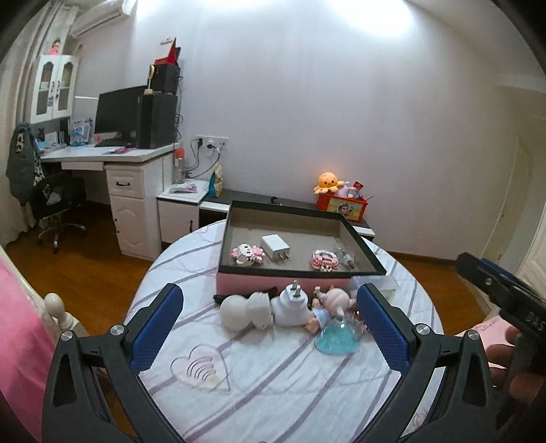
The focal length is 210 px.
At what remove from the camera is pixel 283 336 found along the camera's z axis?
251mm

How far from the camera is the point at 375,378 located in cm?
19.1

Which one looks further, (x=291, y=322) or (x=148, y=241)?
(x=148, y=241)

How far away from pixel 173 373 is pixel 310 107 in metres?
1.553

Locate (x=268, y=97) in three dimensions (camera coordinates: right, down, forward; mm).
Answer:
(5, -885, 1279)

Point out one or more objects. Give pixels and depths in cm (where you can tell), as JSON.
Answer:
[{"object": "little doll", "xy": [329, 305], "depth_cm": 26.9}, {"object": "white charger", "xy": [275, 247], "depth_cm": 39.2}, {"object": "blue see-through dome", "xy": [336, 336]}, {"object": "clear heart-shaped plate", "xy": [200, 370]}, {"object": "pink box", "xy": [283, 285]}, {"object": "pink-and-white block toy", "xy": [247, 256], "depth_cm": 35.1}]

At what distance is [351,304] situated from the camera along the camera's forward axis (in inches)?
10.84

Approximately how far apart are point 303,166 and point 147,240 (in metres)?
1.211

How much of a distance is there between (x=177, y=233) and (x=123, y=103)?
3.692ft

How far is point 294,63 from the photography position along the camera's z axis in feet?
3.779

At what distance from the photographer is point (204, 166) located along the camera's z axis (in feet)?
4.928

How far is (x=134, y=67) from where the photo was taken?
111.2 centimetres

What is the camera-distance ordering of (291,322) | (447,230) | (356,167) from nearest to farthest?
(291,322), (356,167), (447,230)

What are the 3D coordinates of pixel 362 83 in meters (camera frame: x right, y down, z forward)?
(0.695, -1.041, 1.178)

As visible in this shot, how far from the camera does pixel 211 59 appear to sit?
1.135 metres

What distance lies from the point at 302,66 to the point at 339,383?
1.634 meters

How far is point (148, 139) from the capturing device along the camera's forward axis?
3.595ft

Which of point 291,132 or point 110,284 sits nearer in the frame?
point 110,284
